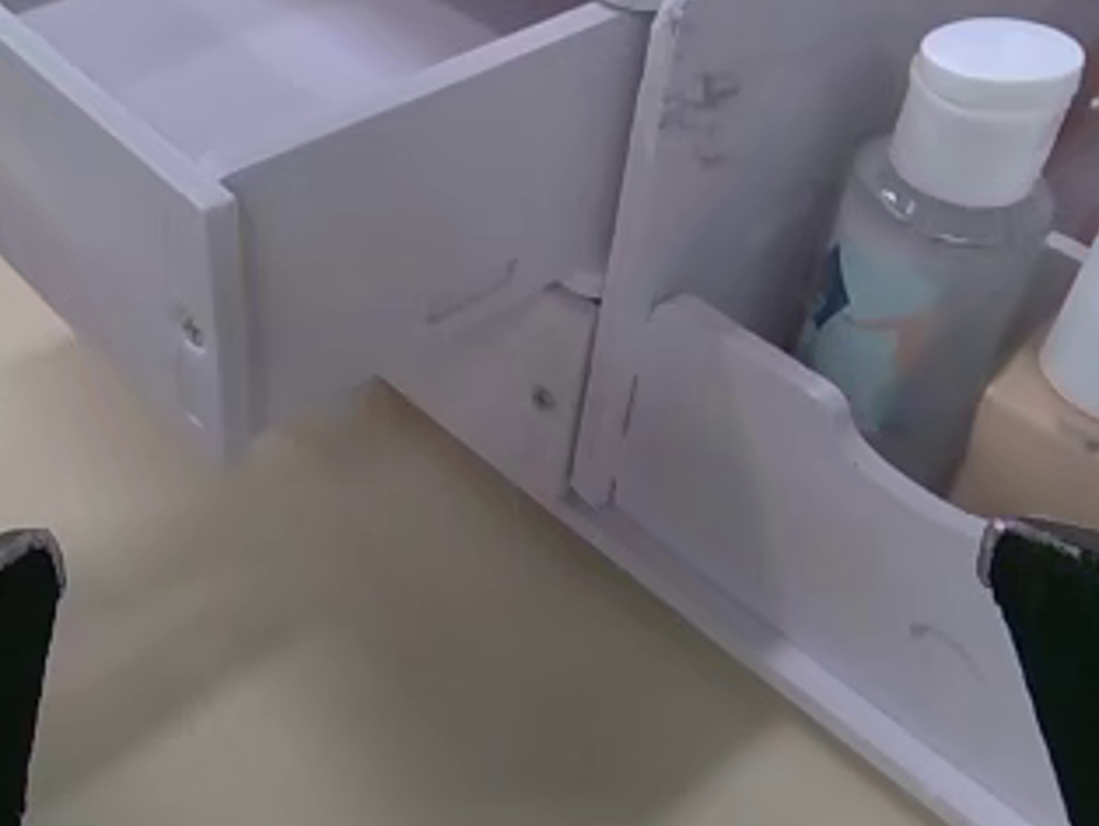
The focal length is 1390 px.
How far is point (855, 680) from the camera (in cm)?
24.7
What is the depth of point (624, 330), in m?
0.242
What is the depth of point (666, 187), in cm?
22.0
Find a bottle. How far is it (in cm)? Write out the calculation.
Pixel: (946, 204)
Edge pixels: (841, 209), (1030, 272)
Apparent size = sqrt((1030 - 841)**2 + (272 - 209)**2) = 199 px
Physical size ~ 3.1 cm
Distance from the camera = focal length * physical size / apparent size = 1390 * 3.1 / 199 = 21.7 cm
